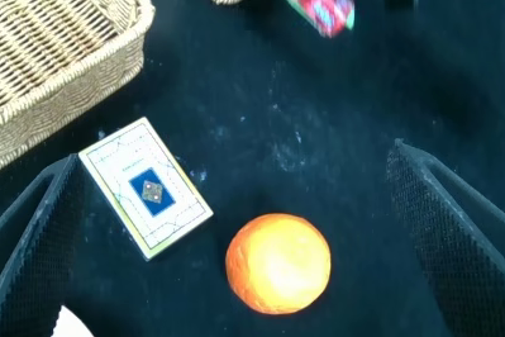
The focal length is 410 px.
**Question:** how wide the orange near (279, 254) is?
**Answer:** 70 mm

